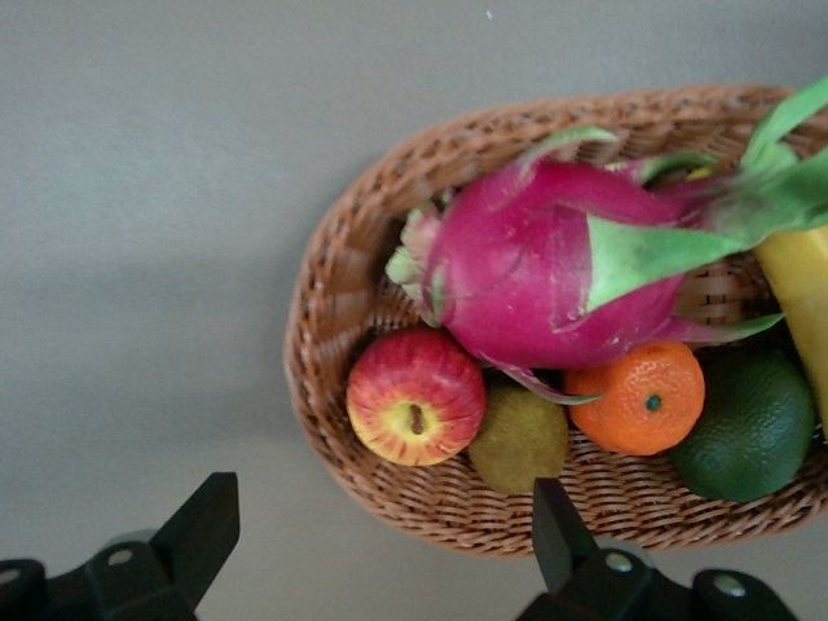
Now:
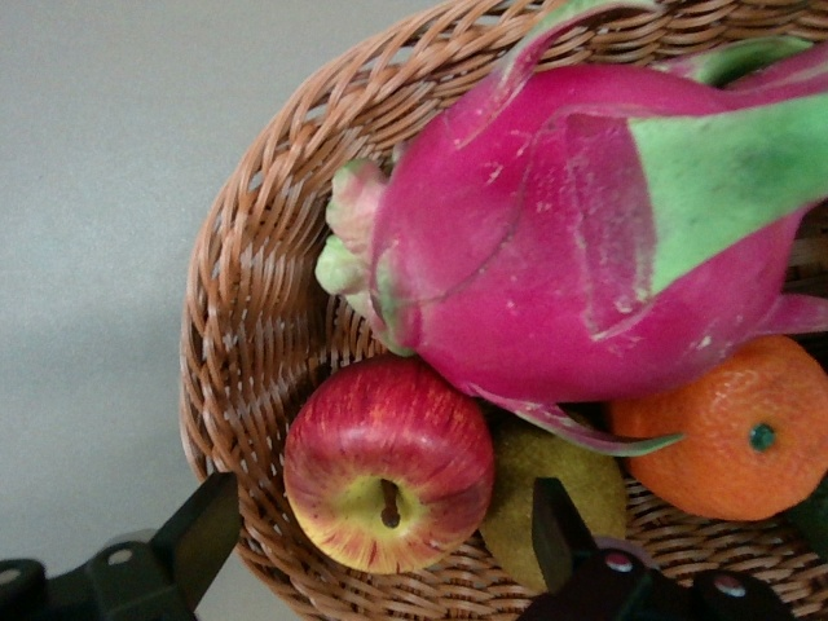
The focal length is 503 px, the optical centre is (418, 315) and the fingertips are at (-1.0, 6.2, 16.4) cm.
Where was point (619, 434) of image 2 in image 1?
[567, 392]
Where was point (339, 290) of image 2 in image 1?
[401, 281]
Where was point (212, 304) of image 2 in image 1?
[319, 281]
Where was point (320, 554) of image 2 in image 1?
[363, 451]
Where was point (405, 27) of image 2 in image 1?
[466, 117]
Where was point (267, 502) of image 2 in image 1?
[331, 413]
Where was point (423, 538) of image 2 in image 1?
[436, 443]
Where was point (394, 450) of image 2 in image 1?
[426, 386]
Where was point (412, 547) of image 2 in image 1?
[427, 449]
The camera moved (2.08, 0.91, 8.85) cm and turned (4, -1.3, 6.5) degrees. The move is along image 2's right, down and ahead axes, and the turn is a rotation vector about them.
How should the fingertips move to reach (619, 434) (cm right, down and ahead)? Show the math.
Same point in image 1: (567, 392)
Lens distortion: small
With the camera's turn undone = (567, 392) rotated by (-4, 1.3, -6.5) degrees = (591, 411)
Shift in x = 591 - 619 = -28 px
Pixels from centre = 591 - 418 = 173 px
Depth = (focal length · move right - pixels from centre · move ahead) / shift = (503 · 2.08 - 173 · 8.85) / (-28) = (1046.24 - 1531.05) / (-28) = -484.81 / (-28) = 17.3 cm
Right of the camera = (x - centre x) · depth / focal length = (619 - 418) · 17.3 / 503 = 6.9 cm
Down from the camera = (y - centre y) · depth / focal length = (434 - 315) · 17.3 / 503 = 4.1 cm
From the fingertips = (right, down, depth) - fingertips = (6.9, 4.1, 17.3) - (-1.0, 6.2, 16.4) = (7.9, -2.1, 0.9) cm
Between the fingers? no
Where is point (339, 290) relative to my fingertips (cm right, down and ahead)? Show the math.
Same point in image 1: (401, 281)
Lens distortion: small
With the camera's turn undone = (401, 281) rotated by (-4, 1.3, -6.5) degrees = (411, 318)
Shift in x = 411 - 339 = 72 px
Pixels from centre = 411 - 418 = -7 px
Depth = (focal length · move right - pixels from centre · move ahead) / shift = (503 · 2.08 - (-7) · 8.85) / 72 = (1046.24 - (-61.95)) / 72 = 1108.19 / 72 = 15.4 cm
Right of the camera = (x - centre x) · depth / focal length = (339 - 418) · 15.4 / 503 = -2.4 cm
Down from the camera = (y - centre y) · depth / focal length = (290 - 315) · 15.4 / 503 = -0.8 cm
From the fingertips = (right, down, depth) - fingertips = (-2.4, -0.8, 15.4) - (-1.0, 6.2, 16.4) = (-1.4, -7.0, -1.0) cm
Between the fingers? no
